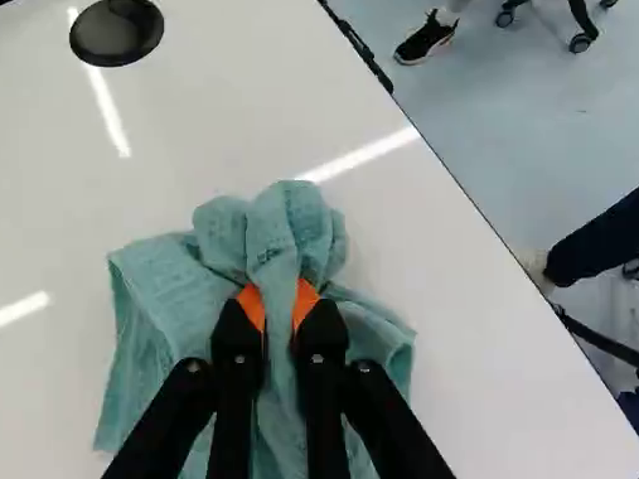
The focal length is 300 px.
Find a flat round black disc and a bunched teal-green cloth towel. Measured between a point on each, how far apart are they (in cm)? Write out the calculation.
Flat round black disc: pixel (115, 30), depth: about 28.2 cm
Bunched teal-green cloth towel: pixel (298, 214), depth: about 15.8 cm
Gap across the image: about 24.6 cm
Depth gap = 28.2 - 15.8 = 12.4 cm
Straight-line distance = sqrt(gap across the image^2 + depth gap^2) = sqrt(24.6^2 + 12.4^2) = 27.5 cm
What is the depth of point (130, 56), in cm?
27.5
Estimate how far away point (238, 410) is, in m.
0.107
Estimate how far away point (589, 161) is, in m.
1.163
